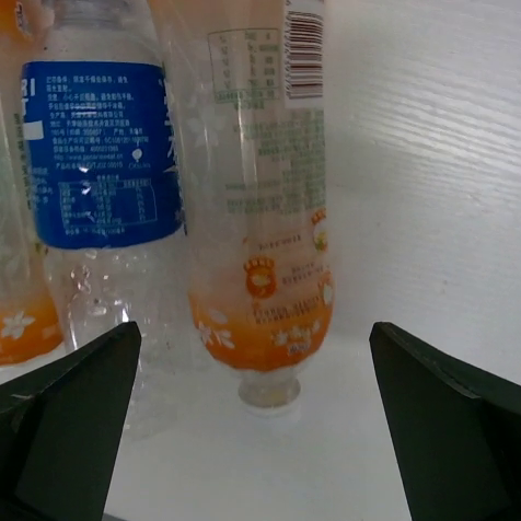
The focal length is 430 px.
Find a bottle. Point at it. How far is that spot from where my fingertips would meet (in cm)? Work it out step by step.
Where the fingertips would meet: pixel (253, 333), depth ≈ 14.9 cm
Bottle: pixel (243, 59), depth ≈ 13.8 cm
Ahead = object depth − fingertip depth = 13.8 − 14.9 = -1.1 cm
Right of the fingertips ≈ -0.3 cm
Down from the fingertips ≈ -9.0 cm
Total distance = √(ahead² + right² + down²) = √((-1.1)² + (-0.3)² + (-9.0)²) = 9.1 cm
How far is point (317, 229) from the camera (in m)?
0.17
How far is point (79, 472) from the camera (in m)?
0.10
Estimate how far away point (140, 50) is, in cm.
16.2
